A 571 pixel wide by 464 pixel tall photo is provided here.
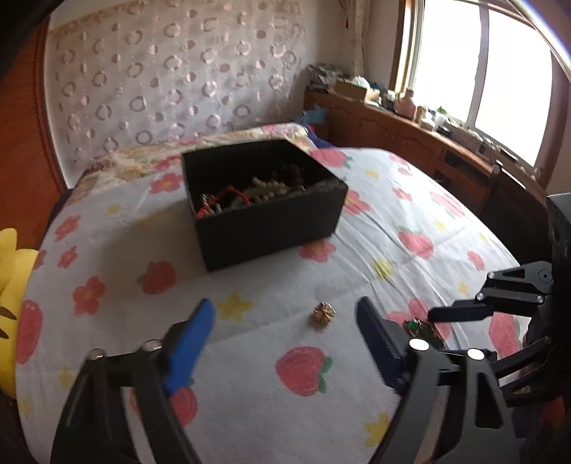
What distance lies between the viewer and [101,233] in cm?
18.9

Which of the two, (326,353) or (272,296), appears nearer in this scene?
(326,353)

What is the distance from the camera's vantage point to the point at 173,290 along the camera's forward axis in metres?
0.154

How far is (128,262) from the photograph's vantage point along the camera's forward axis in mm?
167

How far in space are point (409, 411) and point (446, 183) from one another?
1425 mm

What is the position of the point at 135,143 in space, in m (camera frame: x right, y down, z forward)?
(-1.314, -0.872, 1.446)

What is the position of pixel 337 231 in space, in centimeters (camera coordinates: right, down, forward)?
(5.3, -1.1, 21.8)

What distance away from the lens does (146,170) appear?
0.824 m

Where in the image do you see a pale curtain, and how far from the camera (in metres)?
(171, 89), 1.308 metres

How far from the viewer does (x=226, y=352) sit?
12.7cm

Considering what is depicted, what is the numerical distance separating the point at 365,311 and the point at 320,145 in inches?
46.95

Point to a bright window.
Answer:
(500, 71)

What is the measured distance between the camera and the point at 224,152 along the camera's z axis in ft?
0.737

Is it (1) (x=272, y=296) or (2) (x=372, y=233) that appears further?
(2) (x=372, y=233)

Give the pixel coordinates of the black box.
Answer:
(264, 200)

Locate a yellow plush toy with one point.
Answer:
[11,271]

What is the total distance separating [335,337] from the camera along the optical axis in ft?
0.458

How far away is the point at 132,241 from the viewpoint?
0.609 ft

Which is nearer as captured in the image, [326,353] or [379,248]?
[326,353]

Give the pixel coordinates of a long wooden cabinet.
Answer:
(410, 132)

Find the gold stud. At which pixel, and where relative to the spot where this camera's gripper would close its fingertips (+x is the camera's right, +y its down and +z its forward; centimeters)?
(323, 313), offset (2.7, 1.5, 1.6)

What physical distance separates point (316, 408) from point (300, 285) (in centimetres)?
9.4

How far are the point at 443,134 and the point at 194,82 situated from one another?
1976 mm
